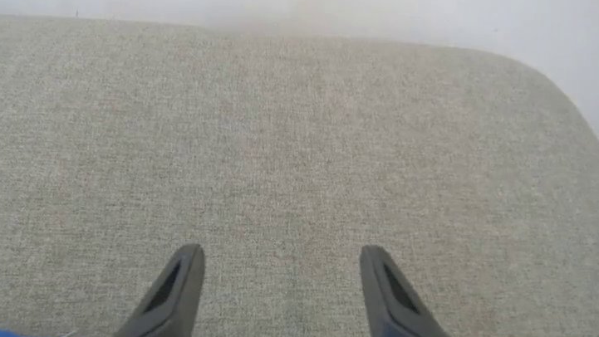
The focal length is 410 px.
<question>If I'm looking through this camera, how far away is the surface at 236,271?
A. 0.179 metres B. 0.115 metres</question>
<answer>A</answer>
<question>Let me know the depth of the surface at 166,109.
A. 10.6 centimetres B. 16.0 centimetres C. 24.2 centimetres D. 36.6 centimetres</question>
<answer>C</answer>
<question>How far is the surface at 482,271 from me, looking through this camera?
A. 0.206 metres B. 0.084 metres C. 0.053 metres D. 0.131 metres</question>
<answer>A</answer>
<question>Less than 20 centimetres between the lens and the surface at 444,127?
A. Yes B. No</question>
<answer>B</answer>
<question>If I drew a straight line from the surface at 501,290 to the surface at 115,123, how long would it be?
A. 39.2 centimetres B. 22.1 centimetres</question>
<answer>B</answer>
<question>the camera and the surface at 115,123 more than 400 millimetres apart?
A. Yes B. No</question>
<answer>B</answer>
